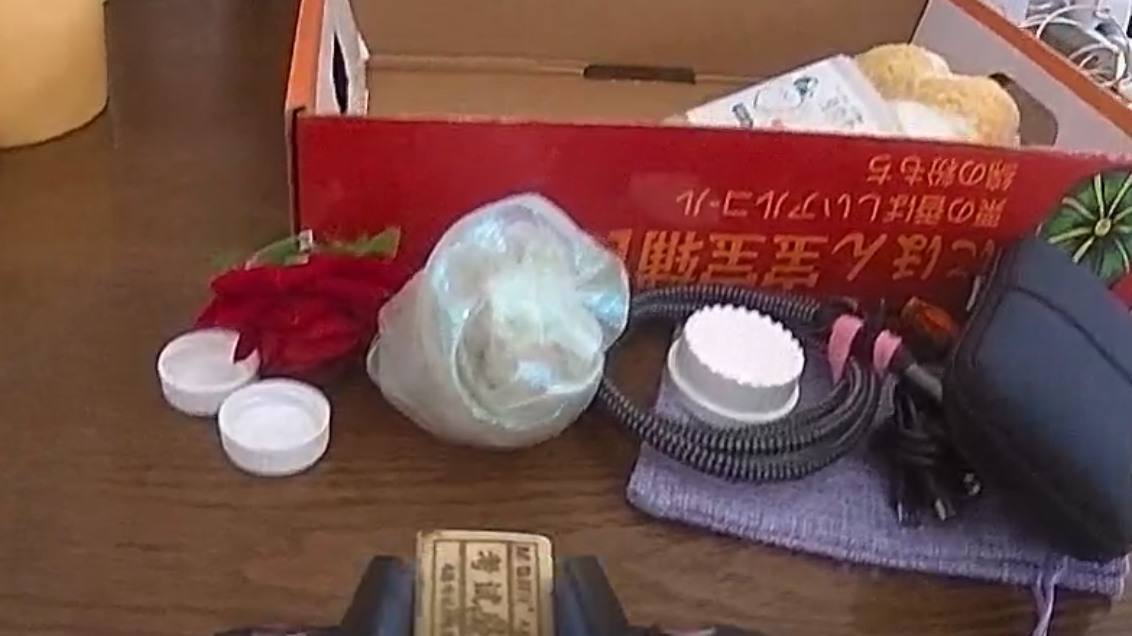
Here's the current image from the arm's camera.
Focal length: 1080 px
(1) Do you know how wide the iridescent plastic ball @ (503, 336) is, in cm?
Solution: Maybe 5.4 cm.
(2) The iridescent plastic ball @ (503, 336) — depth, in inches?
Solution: Roughly 10.4 in from the viewpoint.
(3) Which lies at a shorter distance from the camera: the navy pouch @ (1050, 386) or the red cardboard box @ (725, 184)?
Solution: That would be the navy pouch.
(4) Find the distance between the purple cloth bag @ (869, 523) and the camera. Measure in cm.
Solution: The purple cloth bag @ (869, 523) sits about 27.2 cm away.
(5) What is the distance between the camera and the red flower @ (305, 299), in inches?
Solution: 11.5 in, roughly.
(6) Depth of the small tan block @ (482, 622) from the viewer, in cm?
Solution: 14.3 cm, roughly.
